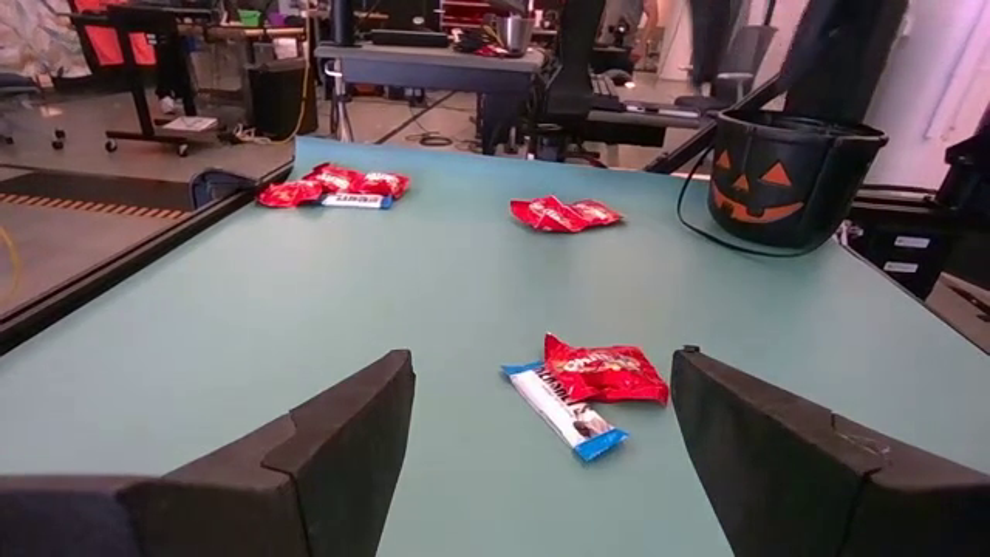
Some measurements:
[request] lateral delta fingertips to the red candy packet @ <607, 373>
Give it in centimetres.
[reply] Measured sideways from the fingers, the position of the red candy packet @ <607, 373> is 6.2 cm right.
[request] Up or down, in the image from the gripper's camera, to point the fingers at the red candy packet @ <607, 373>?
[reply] The gripper, to aim squarely at the red candy packet @ <607, 373>, must move in the image down.
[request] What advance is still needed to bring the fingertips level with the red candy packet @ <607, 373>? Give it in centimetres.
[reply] The remaining forward travel before the fingers are even with the red candy packet @ <607, 373> is 20.3 cm.
